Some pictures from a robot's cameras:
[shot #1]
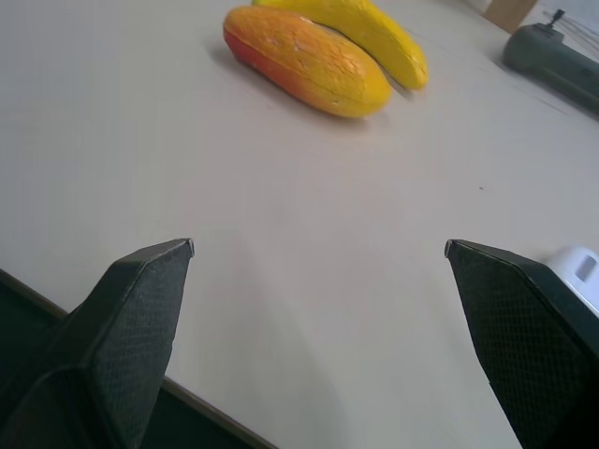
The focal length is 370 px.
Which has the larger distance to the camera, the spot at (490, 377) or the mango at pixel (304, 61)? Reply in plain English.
the mango at pixel (304, 61)

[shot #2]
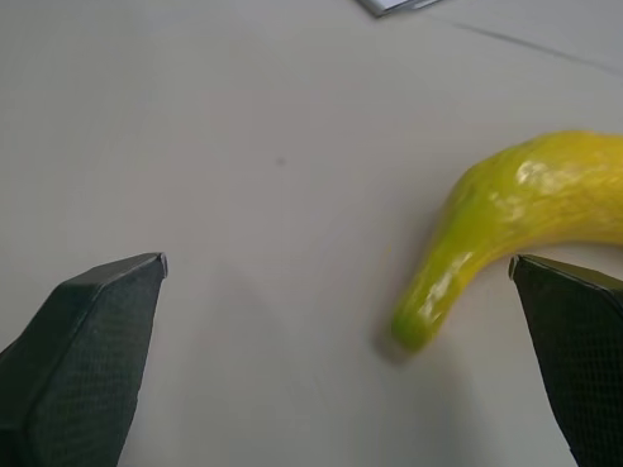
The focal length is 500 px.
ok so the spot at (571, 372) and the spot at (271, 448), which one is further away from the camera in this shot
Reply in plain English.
It would be the spot at (271, 448).

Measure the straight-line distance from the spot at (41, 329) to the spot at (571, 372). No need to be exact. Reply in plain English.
About 8 centimeters, straight-line.

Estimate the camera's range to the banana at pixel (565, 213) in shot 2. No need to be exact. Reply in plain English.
Roughly 13 centimeters from the viewpoint.

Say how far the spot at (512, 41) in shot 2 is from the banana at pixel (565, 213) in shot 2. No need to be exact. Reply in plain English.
Around 12 centimeters.

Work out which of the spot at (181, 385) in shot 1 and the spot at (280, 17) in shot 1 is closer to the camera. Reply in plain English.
Should be the spot at (181, 385) in shot 1.

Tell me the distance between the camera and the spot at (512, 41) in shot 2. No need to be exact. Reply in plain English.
Roughly 23 centimeters.

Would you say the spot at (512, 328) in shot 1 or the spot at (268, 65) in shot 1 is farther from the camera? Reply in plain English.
Probably the spot at (268, 65) in shot 1.

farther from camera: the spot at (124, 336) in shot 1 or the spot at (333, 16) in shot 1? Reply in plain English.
Probably the spot at (333, 16) in shot 1.

